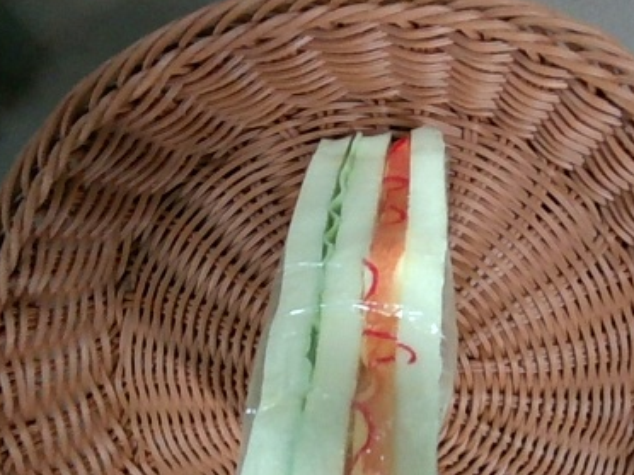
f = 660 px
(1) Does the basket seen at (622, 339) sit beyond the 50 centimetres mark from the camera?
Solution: no
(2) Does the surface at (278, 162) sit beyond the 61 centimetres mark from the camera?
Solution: no
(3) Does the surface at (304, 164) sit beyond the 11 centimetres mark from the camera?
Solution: yes
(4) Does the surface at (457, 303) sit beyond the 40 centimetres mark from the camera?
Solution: no
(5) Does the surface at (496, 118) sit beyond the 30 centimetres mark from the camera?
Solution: no
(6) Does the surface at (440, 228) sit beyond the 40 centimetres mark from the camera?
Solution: no
